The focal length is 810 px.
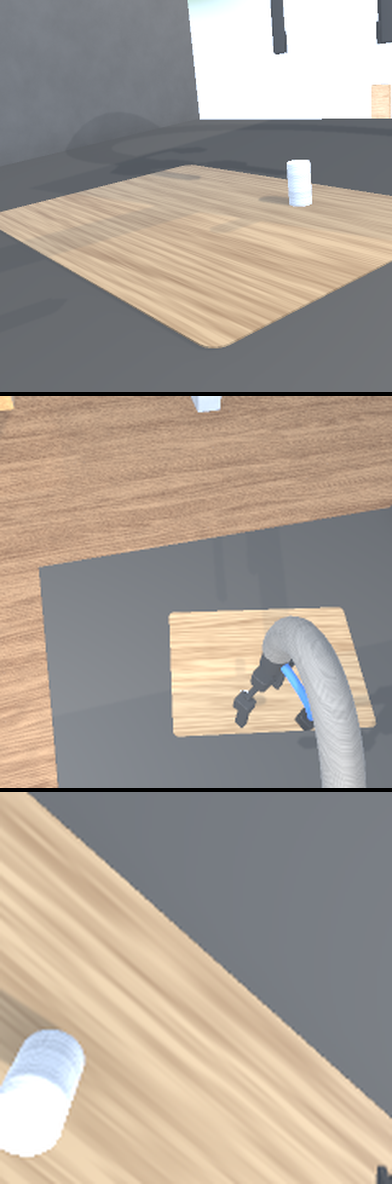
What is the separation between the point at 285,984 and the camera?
280 millimetres

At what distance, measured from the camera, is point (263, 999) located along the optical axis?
283 millimetres

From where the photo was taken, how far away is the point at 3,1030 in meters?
0.289

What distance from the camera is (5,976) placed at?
28.1 centimetres

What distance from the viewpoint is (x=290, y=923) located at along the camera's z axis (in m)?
0.272

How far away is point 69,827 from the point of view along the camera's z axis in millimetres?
262

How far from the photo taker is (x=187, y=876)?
0.876 feet

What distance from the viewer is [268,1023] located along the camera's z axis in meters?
0.285
